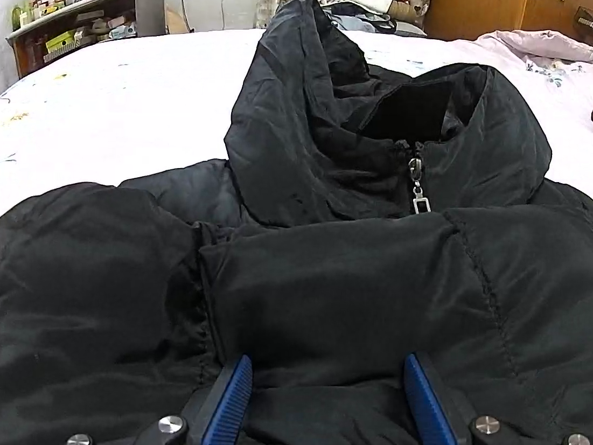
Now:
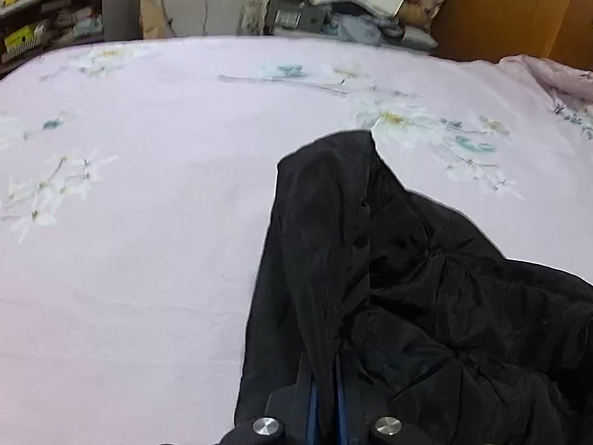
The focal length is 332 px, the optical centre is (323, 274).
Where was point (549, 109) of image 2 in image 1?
[521, 68]
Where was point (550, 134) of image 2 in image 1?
[511, 77]
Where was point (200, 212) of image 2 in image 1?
[237, 80]
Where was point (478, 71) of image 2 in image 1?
[454, 45]
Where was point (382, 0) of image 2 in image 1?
[374, 0]
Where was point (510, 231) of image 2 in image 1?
hidden
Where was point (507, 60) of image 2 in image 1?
[483, 37]
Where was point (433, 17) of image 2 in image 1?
[423, 14]
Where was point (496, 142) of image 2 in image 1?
hidden
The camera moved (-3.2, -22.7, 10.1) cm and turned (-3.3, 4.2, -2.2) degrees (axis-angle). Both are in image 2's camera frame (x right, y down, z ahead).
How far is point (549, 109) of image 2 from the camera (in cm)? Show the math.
In image 1: (521, 68)
Lens distortion: too large to triangulate
Depth by eye: about 68.3 cm
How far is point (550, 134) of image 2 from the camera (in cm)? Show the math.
In image 1: (511, 77)
Lens distortion: too large to triangulate
Depth by eye: about 55.1 cm
